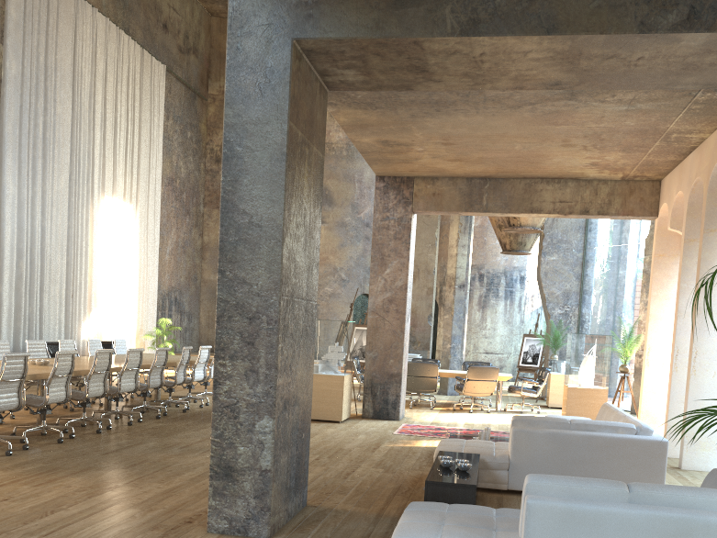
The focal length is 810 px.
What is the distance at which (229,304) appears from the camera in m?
5.38

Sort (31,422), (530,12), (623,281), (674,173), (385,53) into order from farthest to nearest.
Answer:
(623,281) → (674,173) → (31,422) → (385,53) → (530,12)

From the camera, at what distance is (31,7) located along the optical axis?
17444 mm

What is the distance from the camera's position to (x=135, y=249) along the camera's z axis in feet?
73.3

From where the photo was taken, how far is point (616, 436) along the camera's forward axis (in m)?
7.13

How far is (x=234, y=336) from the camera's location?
5352 mm

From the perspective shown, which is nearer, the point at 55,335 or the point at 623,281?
the point at 55,335

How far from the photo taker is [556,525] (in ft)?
13.1

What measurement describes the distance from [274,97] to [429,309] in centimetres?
1467

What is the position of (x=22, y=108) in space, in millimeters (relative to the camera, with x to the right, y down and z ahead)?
(-6928, -3264, 17132)

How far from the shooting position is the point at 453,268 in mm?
18937

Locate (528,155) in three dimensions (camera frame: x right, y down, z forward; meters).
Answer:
(2.25, -1.47, 11.19)

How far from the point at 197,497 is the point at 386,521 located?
159cm

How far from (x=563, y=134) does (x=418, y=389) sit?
6422mm

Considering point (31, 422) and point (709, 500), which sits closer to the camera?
point (709, 500)

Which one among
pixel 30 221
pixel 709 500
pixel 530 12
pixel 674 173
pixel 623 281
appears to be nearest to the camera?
pixel 709 500

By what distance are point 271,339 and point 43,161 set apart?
563 inches

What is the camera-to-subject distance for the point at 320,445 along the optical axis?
31.5 ft

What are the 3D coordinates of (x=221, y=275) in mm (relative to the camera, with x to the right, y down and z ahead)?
(-910, 46, 5401)

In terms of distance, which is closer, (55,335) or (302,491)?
(302,491)

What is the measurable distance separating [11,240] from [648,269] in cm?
1292

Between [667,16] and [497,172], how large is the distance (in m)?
7.31

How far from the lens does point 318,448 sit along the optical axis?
936 cm
